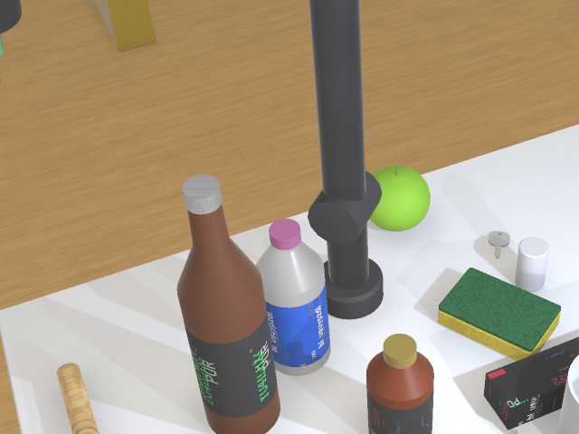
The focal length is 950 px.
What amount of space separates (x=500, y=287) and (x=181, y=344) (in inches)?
13.85

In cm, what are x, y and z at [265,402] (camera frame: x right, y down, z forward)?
(-2.3, 17.9, 91.3)

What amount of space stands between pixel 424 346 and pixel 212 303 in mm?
296

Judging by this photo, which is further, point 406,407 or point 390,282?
point 390,282

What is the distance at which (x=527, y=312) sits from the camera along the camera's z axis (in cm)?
99.1

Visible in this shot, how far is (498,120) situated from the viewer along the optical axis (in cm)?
266.5

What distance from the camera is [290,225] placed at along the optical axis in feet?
2.948

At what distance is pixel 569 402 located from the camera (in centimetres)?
85.0

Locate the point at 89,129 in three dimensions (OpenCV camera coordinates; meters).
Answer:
(-0.591, -0.257, 2.791)

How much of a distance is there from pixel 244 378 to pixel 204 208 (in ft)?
0.640

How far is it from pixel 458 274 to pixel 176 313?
32.3 cm

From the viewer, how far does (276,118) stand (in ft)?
9.040

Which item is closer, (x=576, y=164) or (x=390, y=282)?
(x=390, y=282)

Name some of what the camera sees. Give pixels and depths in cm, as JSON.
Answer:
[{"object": "bottle", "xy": [295, 301], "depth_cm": 91.3}, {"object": "key", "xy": [498, 240], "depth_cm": 110.9}, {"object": "sponge", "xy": [498, 315], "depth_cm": 99.2}, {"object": "cylinder", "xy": [531, 264], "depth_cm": 101.9}]

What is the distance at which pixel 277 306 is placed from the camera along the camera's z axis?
0.922m

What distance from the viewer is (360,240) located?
0.983m

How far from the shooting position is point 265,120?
275.3 cm

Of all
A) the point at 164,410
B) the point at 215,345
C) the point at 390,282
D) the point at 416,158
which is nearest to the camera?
the point at 215,345
